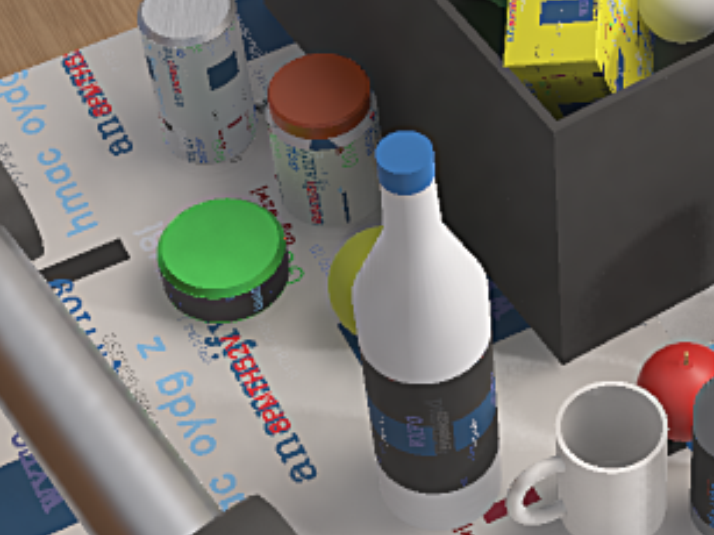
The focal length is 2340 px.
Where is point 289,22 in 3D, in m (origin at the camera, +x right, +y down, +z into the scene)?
(-0.048, -0.176, 1.691)

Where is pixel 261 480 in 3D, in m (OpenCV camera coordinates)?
(-0.059, 0.132, 1.459)

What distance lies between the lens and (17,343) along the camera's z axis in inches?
47.88

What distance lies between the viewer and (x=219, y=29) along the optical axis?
1544mm

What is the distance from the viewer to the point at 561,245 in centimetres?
140.3

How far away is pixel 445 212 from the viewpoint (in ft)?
5.142

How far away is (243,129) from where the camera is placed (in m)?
1.618

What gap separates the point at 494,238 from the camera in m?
1.501

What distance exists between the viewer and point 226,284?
1.516 metres

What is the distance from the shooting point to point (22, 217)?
131.1cm

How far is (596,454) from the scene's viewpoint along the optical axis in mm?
1432
